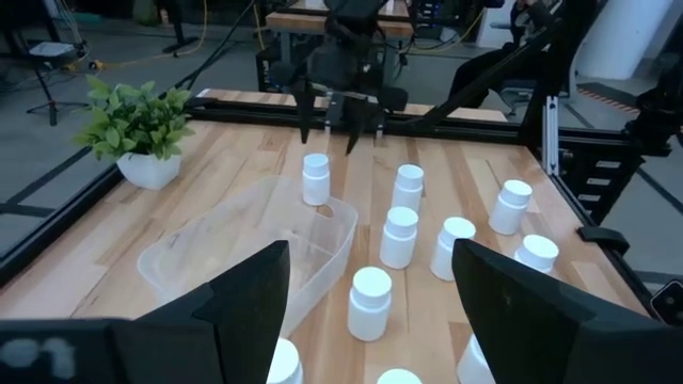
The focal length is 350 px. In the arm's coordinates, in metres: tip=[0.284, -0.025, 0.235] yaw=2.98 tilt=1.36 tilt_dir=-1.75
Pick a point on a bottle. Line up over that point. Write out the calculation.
Bottle: at (370, 288)
Where the gripper would land: below the picture
Gap right in the picture ≈ 0.027 m
Gap up in the picture ≈ 0.139 m
Picture right, in the arm's axes = (cos(yaw), sin(yaw)) = (cos(2.98), sin(2.98)) = (-0.987, 0.161)
Picture up, in the arm's axes = (-sin(yaw), cos(yaw)) = (-0.161, -0.987)
Move = gap right × picture right + gap up × picture up = 0.027 × (-0.987, 0.161) + 0.139 × (-0.161, -0.987) = (-0.049, -0.133) m
Goal = tip + move = (0.284, -0.025) + (-0.049, -0.133) = (0.235, -0.158) m
Length of the move = √((-0.049)² + (-0.133)²) = 0.142 m
Lined up already (within 0.02 m)? 0.142 ≥ 0.02, so no
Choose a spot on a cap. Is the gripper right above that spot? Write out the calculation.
Cap: at (537, 252)
Where the gripper would land: below the picture
Gap right in the picture ≈ 0.206 m
Gap up in the picture ≈ 0.193 m
Picture right, in the arm's axes = (cos(yaw), sin(yaw)) = (cos(2.98), sin(2.98)) = (-0.987, 0.161)
Picture up, in the arm's axes = (-sin(yaw), cos(yaw)) = (-0.161, -0.987)
Move = gap right × picture right + gap up × picture up = 0.206 × (-0.987, 0.161) + 0.193 × (-0.161, -0.987) = (-0.234, -0.157) m
Goal = tip + move = (0.284, -0.025) + (-0.234, -0.157) = (0.050, -0.182) m
Length of the move = √((-0.234)² + (-0.157)²) = 0.282 m
Lined up (within 0.02 m)? 0.282 ≥ 0.02, so no
